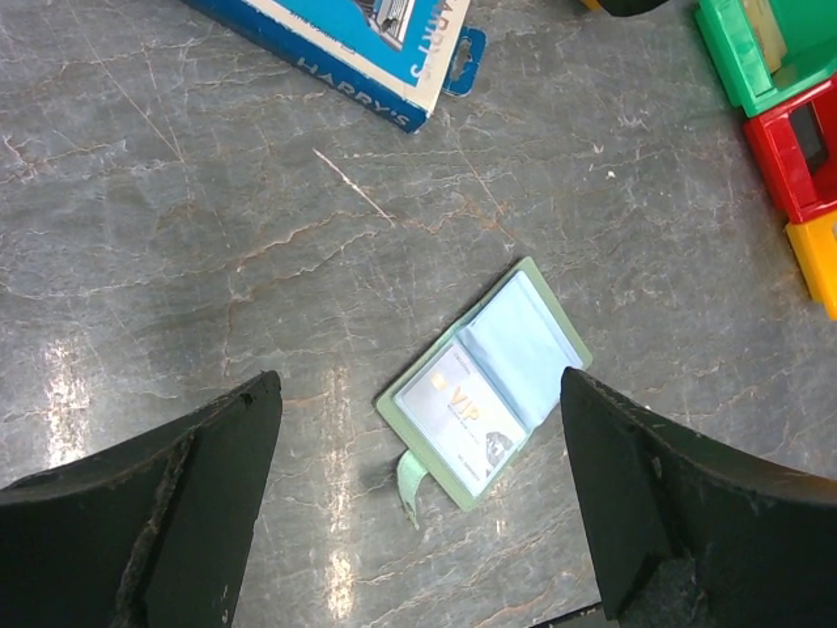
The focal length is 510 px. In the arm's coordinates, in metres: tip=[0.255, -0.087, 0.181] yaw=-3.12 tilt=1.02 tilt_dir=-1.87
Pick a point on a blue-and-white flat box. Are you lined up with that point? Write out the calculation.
Blue-and-white flat box: pixel (355, 45)
Spot straight below the gripper: (289, 369)
Gap right in the image ≈ 0.026 m
Gap up in the image ≈ 0.187 m
Image right, in the arm's axes = (cos(yaw), sin(yaw)) = (cos(-3.12), sin(-3.12)) = (-1.000, -0.022)
Image up, in the arm's axes = (-sin(yaw), cos(yaw)) = (0.022, -1.000)
Move = gap right × image right + gap up × image up = 0.026 × (-1.000, -0.022) + 0.187 × (0.022, -1.000) = (-0.022, -0.188) m
New position = tip + move = (0.255, -0.087) + (-0.022, -0.188) = (0.233, -0.275) m
Length of the move = √((-0.022)² + (-0.188)²) = 0.189 m
Lined up (within 0.02 m)? 0.189 ≥ 0.02, so no
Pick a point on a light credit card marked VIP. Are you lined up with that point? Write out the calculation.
Light credit card marked VIP: pixel (464, 416)
Spot straight below the gripper: (289, 369)
Gap right in the image ≈ 0.115 m
Gap up in the image ≈ -0.033 m
Image right, in the arm's axes = (cos(yaw), sin(yaw)) = (cos(-3.12), sin(-3.12)) = (-1.000, -0.022)
Image up, in the arm's axes = (-sin(yaw), cos(yaw)) = (0.022, -1.000)
Move = gap right × image right + gap up × image up = 0.115 × (-1.000, -0.022) + (-0.033) × (0.022, -1.000) = (-0.116, 0.030) m
New position = tip + move = (0.255, -0.087) + (-0.116, 0.030) = (0.139, -0.057) m
Length of the move = √((-0.116)² + 0.030²) = 0.120 m
Lined up (within 0.02 m)? 0.120 ≥ 0.02, so no
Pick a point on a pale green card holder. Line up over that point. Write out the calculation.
Pale green card holder: pixel (487, 380)
Spot straight below the gripper: (289, 369)
Gap right in the image ≈ 0.134 m
Gap up in the image ≈ -0.010 m
Image right, in the arm's axes = (cos(yaw), sin(yaw)) = (cos(-3.12), sin(-3.12)) = (-1.000, -0.022)
Image up, in the arm's axes = (-sin(yaw), cos(yaw)) = (0.022, -1.000)
Move = gap right × image right + gap up × image up = 0.134 × (-1.000, -0.022) + (-0.010) × (0.022, -1.000) = (-0.134, 0.007) m
New position = tip + move = (0.255, -0.087) + (-0.134, 0.007) = (0.121, -0.080) m
Length of the move = √((-0.134)² + 0.007²) = 0.134 m
Lined up before moving (within 0.02 m)? 0.134 ≥ 0.02, so no
